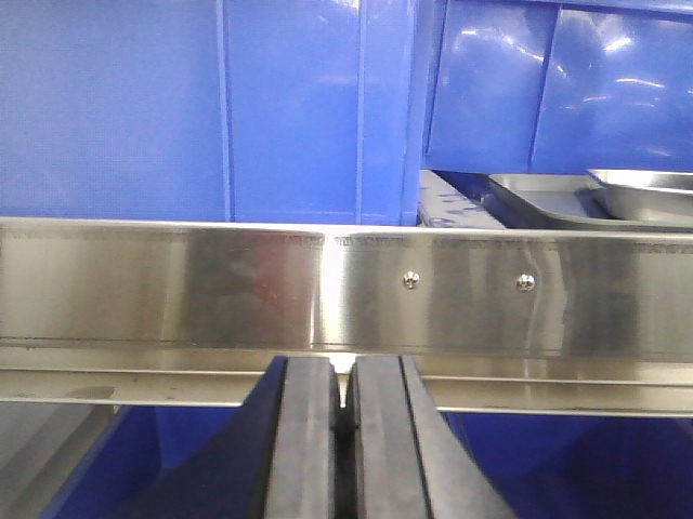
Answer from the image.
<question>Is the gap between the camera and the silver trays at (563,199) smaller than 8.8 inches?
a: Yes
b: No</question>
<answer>b: No</answer>
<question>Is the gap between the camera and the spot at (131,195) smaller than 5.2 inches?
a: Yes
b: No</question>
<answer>b: No</answer>
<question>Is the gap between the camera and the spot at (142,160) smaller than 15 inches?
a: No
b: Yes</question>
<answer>b: Yes</answer>
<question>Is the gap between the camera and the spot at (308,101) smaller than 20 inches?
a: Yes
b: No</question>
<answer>a: Yes</answer>
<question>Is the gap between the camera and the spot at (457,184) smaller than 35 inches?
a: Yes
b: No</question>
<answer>a: Yes</answer>
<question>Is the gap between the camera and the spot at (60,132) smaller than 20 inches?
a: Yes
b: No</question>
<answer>a: Yes</answer>
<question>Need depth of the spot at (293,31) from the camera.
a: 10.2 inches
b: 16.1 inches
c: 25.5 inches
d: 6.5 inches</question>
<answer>a: 10.2 inches</answer>
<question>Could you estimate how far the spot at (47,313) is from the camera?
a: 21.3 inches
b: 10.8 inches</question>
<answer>b: 10.8 inches</answer>
